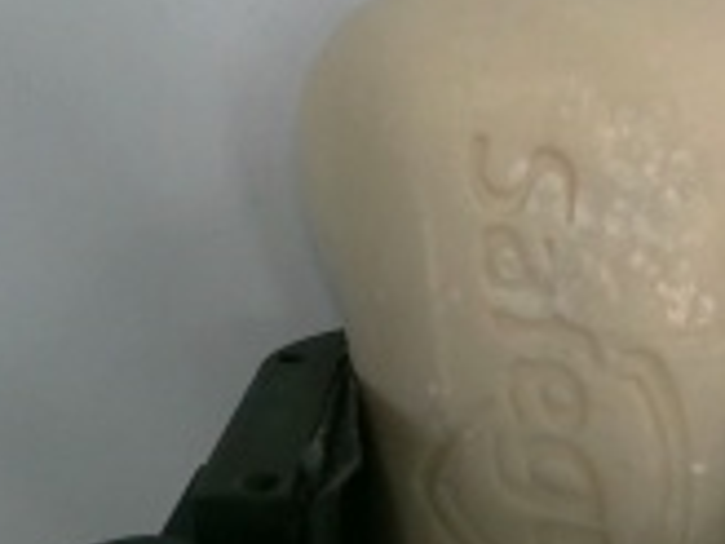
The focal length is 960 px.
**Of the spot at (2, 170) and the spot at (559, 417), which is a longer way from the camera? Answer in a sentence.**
Of the spot at (2, 170) and the spot at (559, 417), the more remote from the camera is the spot at (2, 170).

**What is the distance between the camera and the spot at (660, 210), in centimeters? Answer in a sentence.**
The depth at the spot at (660, 210) is 7.7 centimetres.

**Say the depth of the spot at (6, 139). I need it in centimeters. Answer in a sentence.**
The distance between the lens and the spot at (6, 139) is 12.2 centimetres.

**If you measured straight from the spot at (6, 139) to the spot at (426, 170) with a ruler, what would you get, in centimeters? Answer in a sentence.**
The actual distance between the spot at (6, 139) and the spot at (426, 170) is close to 6.4 centimetres.

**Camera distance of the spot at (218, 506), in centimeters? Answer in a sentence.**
The spot at (218, 506) appears at a camera distance of 7.1 centimetres.

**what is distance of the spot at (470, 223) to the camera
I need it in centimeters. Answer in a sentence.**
The spot at (470, 223) has a depth from the camera of 7.9 centimetres.

